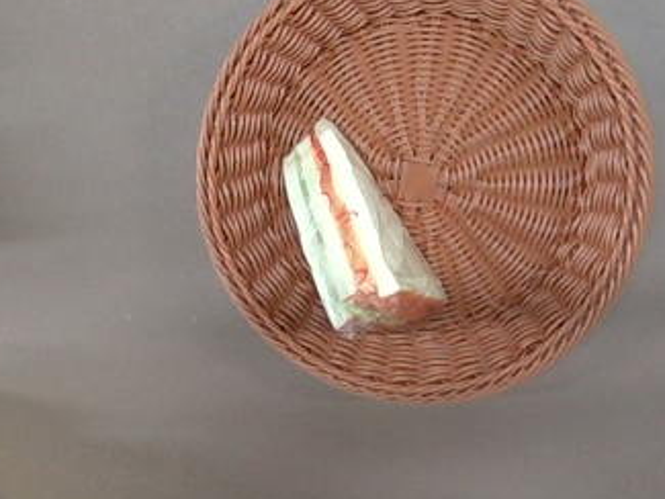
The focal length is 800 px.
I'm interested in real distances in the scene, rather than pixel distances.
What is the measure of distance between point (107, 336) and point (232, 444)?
0.130 metres

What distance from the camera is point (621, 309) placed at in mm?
562

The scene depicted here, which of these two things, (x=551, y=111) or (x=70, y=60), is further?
(x=70, y=60)

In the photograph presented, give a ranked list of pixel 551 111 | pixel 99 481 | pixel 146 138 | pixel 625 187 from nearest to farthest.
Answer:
pixel 625 187, pixel 551 111, pixel 146 138, pixel 99 481

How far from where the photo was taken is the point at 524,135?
537mm

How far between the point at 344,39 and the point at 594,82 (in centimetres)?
16.6

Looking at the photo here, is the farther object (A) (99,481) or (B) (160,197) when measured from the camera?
(A) (99,481)

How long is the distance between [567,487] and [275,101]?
36.0cm

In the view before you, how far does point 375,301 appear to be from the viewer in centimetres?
46.4

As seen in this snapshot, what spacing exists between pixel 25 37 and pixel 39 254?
158 mm

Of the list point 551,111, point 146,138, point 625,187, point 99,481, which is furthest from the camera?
point 99,481

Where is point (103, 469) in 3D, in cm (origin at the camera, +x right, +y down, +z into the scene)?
(-18.9, 18.2, 64.8)

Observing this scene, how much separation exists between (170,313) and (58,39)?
0.698ft

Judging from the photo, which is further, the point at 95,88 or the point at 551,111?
the point at 95,88

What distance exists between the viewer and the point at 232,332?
611 mm

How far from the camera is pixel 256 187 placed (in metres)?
0.569

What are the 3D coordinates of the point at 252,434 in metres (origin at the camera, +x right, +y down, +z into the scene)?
(-0.063, 0.147, 0.622)

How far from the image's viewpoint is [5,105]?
610 mm

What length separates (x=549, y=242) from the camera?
54.7cm

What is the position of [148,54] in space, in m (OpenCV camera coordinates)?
(-0.130, -0.137, 0.587)

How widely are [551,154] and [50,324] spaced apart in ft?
1.319

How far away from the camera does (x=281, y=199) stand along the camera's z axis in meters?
0.578

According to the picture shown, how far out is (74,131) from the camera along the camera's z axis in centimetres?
60.5
